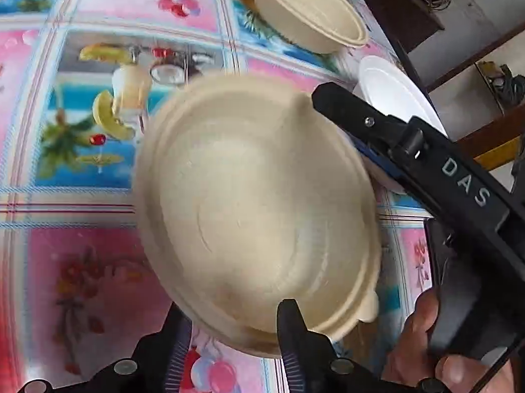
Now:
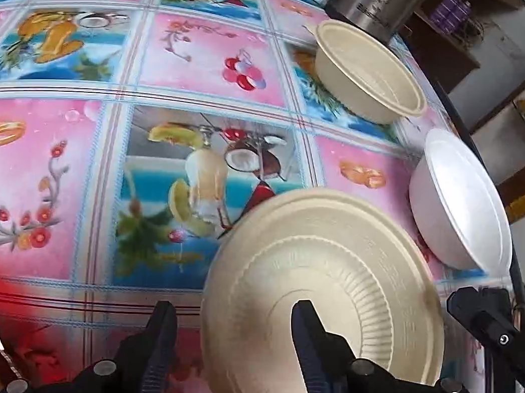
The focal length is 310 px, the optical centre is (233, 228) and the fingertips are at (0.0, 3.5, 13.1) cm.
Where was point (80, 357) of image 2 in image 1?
[1, 257]
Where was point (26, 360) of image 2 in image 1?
out of view
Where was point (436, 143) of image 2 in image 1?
[373, 70]
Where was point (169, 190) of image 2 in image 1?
[94, 100]
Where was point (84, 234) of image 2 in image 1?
[12, 143]
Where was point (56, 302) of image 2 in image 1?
out of view
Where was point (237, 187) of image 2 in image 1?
[160, 97]
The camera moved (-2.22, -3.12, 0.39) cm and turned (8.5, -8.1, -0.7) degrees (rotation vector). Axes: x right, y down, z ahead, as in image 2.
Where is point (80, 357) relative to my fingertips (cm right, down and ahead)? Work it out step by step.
In image 1: (1, 257)
Lens distortion: too large to triangulate
Depth by eye: about 13.0 cm
Right of the camera: about -7.5 cm
Down from the camera: about 6.4 cm
From the fingertips = (right, down, depth) - fingertips = (-7.5, 6.4, 13.0) - (0.0, 3.5, 13.1) = (-7.5, 2.9, -0.1) cm
Would the fingertips close on that exact spot? no
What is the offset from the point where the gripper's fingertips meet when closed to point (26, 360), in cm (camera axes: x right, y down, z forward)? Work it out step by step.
In image 1: out of view, so can't triangulate
Depth by eye: about 11.9 cm
Right of the camera: about -10.3 cm
Down from the camera: about 6.6 cm
From the fingertips = (right, down, depth) - fingertips = (-10.3, 6.6, 11.9) - (0.0, 3.5, 13.1) = (-10.3, 3.1, -1.2) cm
Would the fingertips close on that exact spot? no
